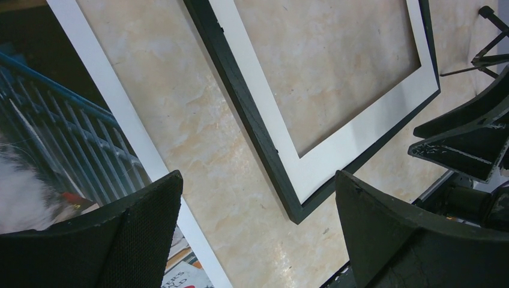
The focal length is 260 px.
gripper tip distance to the thin white strip at (198, 242) (millimeters): 147
